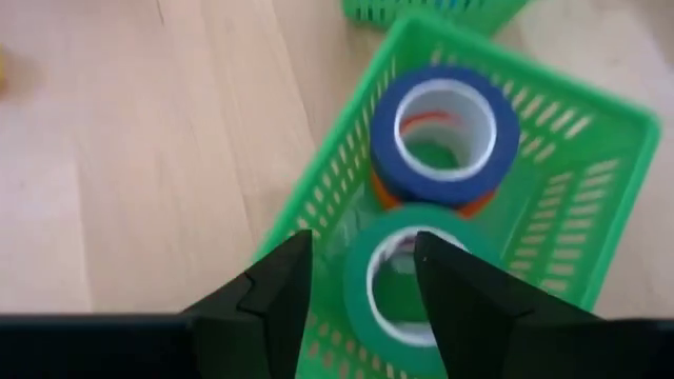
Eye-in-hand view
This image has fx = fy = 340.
To get to the green tape roll at [401, 341], does the blue tape roll at [455, 191] need to travel up or down in the frame? Down
In the direction the gripper is pointing, would moving 5 centimeters leave the fingertips short of the blue tape roll at [455, 191]? True or false? False
Would moving right or moving left take the gripper away from the green tape roll at [401, 341]? Left
Are the gripper's fingertips right or left of the blue tape roll at [455, 191] from this viewpoint? Left
